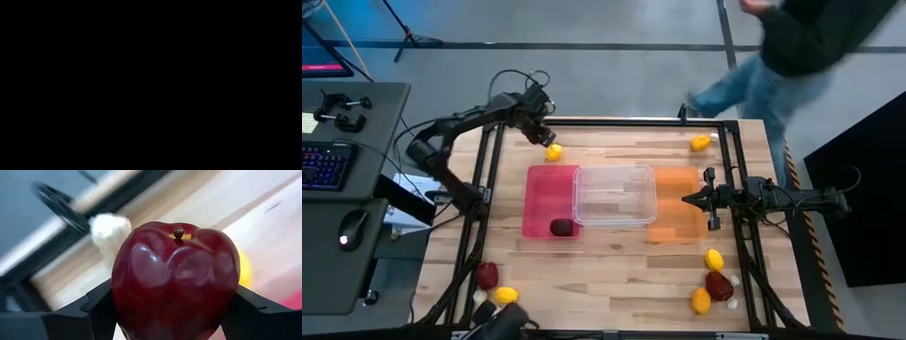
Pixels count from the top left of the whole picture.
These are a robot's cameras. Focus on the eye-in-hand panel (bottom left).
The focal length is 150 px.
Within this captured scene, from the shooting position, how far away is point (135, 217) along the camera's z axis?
19.8 centimetres

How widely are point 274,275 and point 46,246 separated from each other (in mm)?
295

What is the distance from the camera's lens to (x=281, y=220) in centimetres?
18.7

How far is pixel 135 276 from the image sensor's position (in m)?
0.064

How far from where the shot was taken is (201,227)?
0.637 ft

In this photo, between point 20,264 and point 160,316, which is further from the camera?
point 20,264

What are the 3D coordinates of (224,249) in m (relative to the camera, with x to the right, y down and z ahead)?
(0.032, -0.003, 0.066)

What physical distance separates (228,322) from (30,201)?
261 millimetres

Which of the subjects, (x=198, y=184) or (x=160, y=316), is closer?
(x=160, y=316)

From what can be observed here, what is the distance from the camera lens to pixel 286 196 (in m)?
0.185

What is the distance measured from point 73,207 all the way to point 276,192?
0.822 feet

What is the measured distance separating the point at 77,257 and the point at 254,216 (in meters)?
0.236

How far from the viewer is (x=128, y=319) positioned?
73 mm

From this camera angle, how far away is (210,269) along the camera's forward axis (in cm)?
6.2

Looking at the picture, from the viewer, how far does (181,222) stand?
195mm

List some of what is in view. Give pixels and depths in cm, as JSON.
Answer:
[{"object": "glossy dark red fruit", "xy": [175, 281], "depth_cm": 6.0}]

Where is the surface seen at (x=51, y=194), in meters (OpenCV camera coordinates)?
(-0.116, -0.071, 0.174)

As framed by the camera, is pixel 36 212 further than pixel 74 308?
Yes
